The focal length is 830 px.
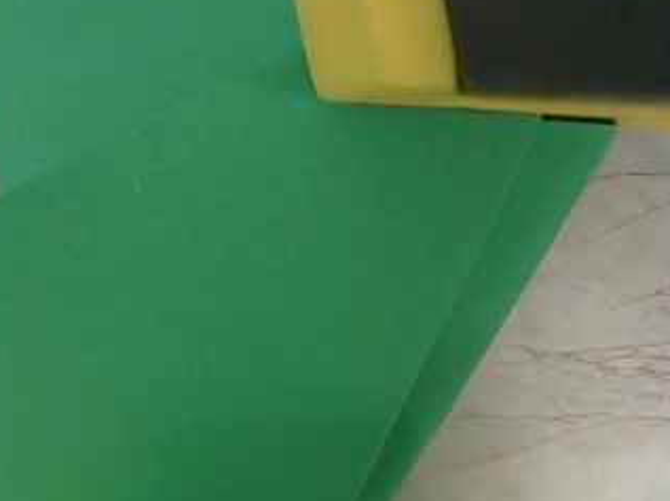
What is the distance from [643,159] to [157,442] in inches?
3.25

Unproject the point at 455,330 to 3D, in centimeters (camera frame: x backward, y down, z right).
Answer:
(-12.3, 1.2, 1.8)

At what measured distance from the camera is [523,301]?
12.4 cm

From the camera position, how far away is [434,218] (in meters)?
0.108

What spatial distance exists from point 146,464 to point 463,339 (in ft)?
0.160

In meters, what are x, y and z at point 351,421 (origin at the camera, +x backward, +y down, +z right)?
(-0.113, 0.023, 0.002)

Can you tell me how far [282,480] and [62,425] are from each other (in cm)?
3.1

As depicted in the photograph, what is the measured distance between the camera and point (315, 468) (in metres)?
0.114

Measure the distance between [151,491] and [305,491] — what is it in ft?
0.071

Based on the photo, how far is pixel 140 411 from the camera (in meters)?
0.112

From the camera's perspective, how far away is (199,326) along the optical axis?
0.111m

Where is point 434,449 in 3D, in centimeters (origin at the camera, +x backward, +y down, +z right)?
(-12.3, 2.9, 1.5)

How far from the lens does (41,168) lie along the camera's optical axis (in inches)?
4.86

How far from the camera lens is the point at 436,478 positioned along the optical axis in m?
0.122

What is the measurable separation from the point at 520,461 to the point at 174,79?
77 millimetres

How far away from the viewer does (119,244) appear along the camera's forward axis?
4.35 inches

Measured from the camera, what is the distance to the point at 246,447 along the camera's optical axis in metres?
0.113

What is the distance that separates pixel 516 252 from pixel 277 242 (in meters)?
0.037
